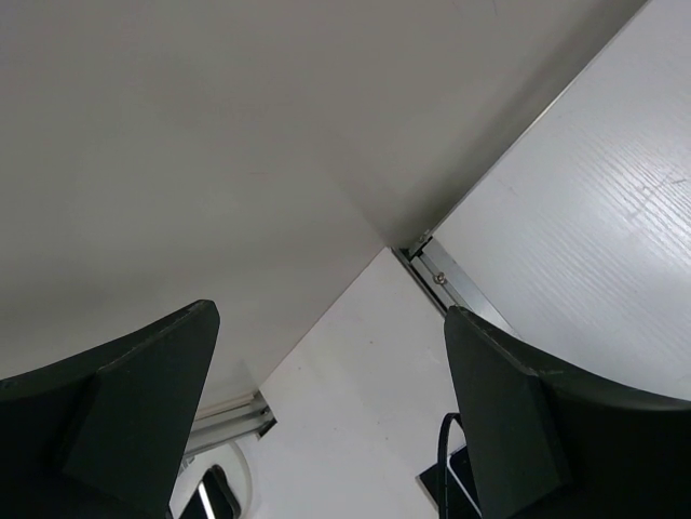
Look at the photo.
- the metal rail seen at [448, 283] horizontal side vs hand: Right.
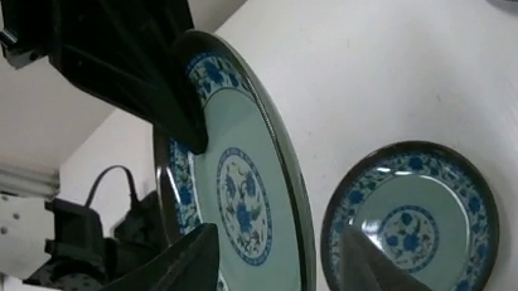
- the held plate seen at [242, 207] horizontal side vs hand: Left.
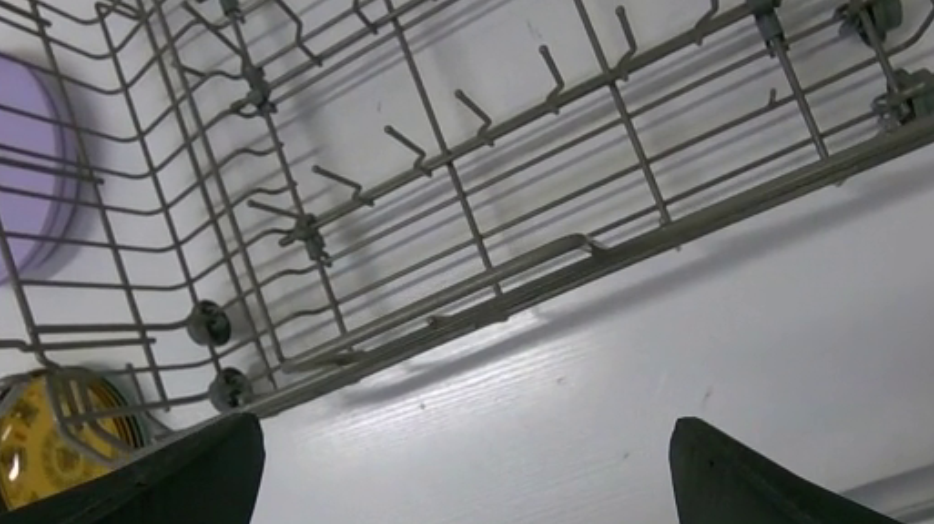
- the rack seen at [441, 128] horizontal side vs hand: Left.
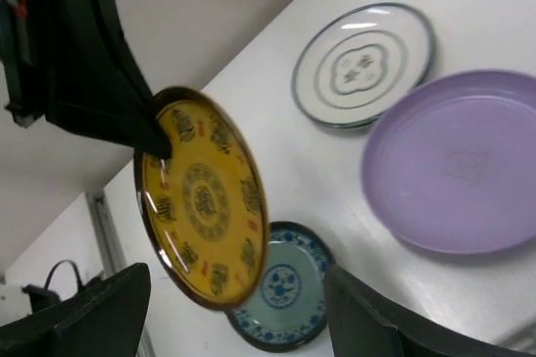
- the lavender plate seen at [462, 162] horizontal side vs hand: Right.
